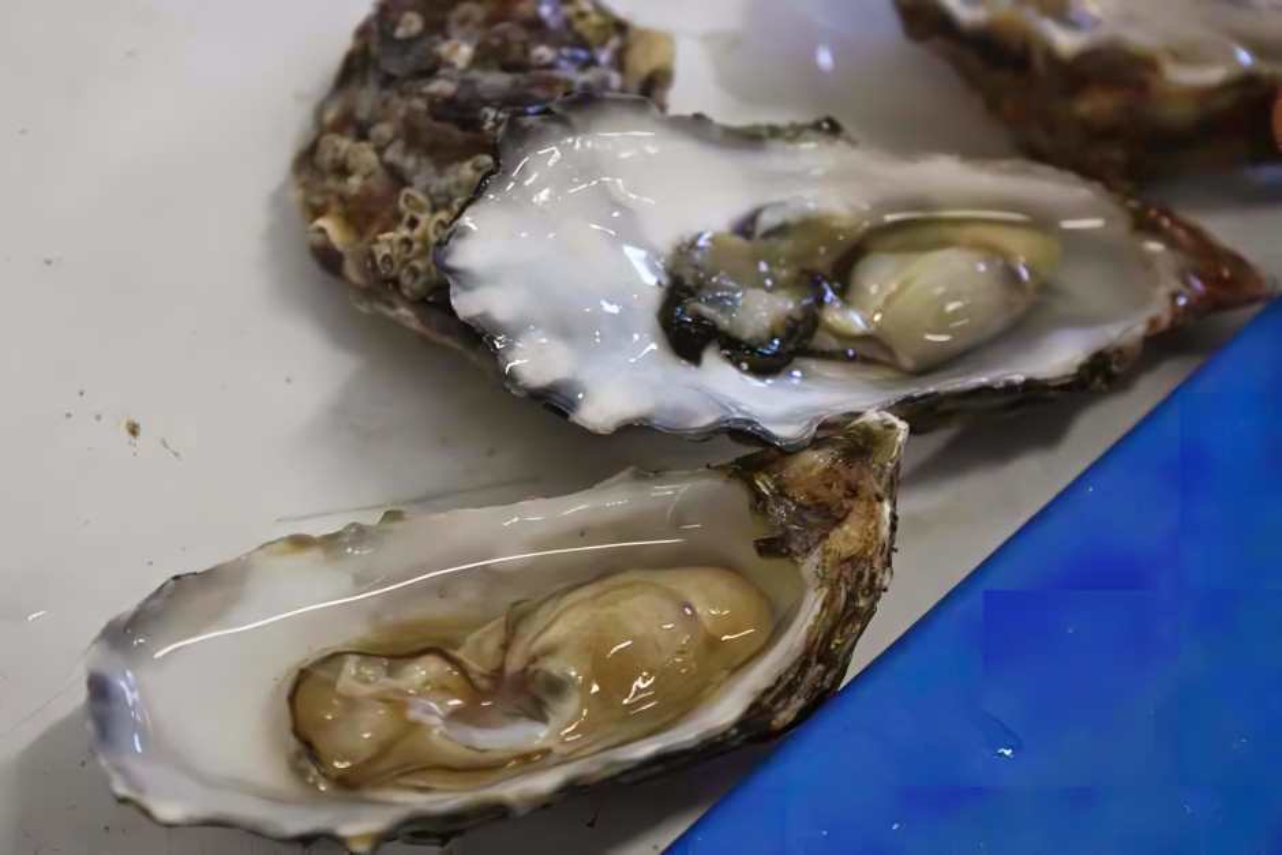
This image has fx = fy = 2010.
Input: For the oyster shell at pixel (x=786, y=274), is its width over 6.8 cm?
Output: nope
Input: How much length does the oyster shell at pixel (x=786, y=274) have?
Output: 11.0 cm
